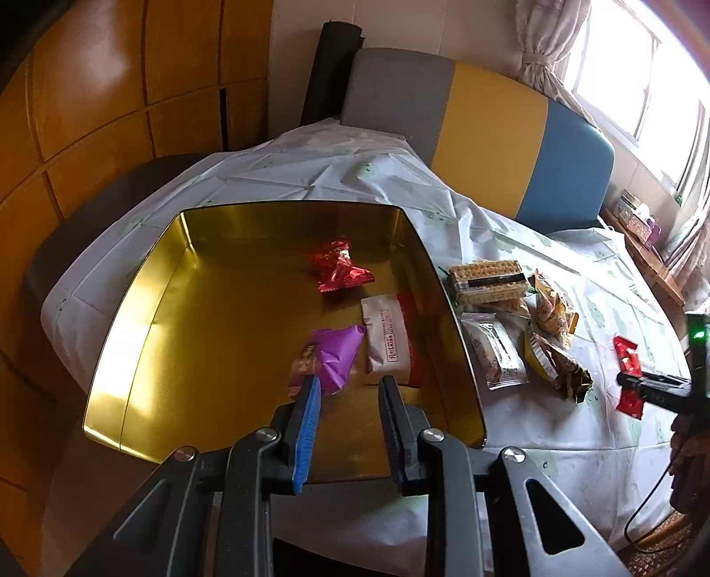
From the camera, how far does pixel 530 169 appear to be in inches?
28.94

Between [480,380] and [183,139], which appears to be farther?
[183,139]

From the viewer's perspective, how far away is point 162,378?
0.192m

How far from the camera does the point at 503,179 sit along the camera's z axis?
0.800 meters

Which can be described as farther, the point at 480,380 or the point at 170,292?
the point at 170,292

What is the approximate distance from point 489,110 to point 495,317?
873 millimetres

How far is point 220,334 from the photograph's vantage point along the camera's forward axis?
228 mm

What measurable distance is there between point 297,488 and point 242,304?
0.214 metres

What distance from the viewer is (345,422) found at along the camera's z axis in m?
0.191

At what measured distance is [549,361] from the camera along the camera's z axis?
20.2 cm

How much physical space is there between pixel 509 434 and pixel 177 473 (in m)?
0.239

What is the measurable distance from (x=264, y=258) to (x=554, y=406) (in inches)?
13.96

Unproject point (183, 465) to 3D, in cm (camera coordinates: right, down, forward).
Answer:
(-4.8, 4.5, 5.9)

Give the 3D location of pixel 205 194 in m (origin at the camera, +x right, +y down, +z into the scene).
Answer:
(-0.246, -0.198, 0.393)

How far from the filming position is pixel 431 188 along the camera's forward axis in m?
0.462

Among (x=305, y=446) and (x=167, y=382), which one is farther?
(x=167, y=382)

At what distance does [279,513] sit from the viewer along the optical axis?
0.482ft

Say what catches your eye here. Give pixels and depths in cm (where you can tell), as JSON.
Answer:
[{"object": "purple packet", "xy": [335, 355], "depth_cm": 17.8}, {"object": "open gold tin", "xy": [221, 333], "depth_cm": 22.9}, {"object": "white packet", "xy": [384, 339], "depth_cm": 21.5}, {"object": "wafer pack", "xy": [486, 277], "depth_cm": 27.0}, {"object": "red packet", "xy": [629, 404]}, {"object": "red foil sweet", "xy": [339, 266], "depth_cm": 24.9}]
